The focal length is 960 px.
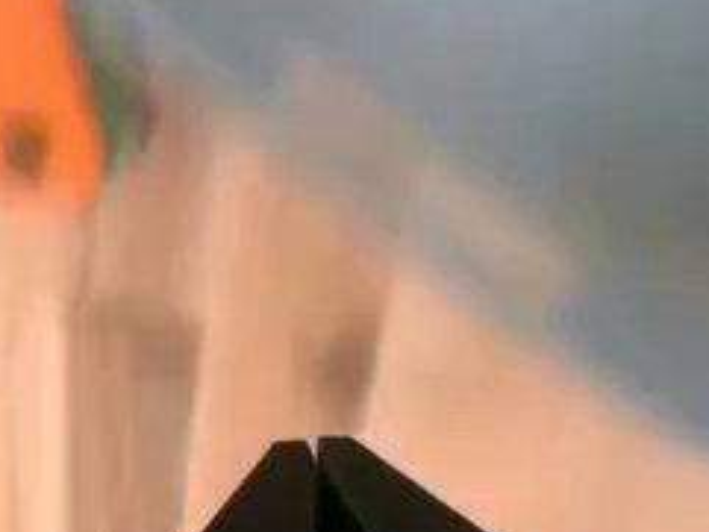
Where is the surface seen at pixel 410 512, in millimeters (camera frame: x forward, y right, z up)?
(84, 5, -22)

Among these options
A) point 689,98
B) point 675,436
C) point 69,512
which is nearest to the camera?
point 689,98

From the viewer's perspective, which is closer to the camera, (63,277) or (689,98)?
(689,98)

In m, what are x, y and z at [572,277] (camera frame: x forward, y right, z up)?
(0.214, 0.046, -0.003)

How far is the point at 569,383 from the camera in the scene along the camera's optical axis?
22.1cm

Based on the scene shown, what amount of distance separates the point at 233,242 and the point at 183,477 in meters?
0.069

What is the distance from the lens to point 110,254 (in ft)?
0.761

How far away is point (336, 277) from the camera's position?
0.733 feet

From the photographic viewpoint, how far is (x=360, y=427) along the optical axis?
0.234m

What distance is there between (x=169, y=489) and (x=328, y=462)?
166 mm

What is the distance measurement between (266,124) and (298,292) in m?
0.040

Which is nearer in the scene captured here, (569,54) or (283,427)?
(569,54)

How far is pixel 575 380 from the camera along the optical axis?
221 mm

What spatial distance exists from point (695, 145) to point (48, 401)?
0.553ft

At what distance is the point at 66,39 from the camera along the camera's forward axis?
14.9 centimetres

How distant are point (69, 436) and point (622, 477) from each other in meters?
0.141

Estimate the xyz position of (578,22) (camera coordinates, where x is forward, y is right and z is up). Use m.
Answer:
(0.197, 0.043, 0.048)

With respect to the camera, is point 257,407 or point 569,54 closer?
point 569,54

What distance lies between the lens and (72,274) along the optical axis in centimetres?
23.6

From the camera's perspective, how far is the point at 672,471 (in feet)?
0.733

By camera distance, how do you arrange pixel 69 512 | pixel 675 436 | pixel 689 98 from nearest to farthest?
pixel 689 98, pixel 675 436, pixel 69 512

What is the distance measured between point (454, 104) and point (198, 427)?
104 millimetres

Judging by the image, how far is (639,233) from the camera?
20.8 centimetres
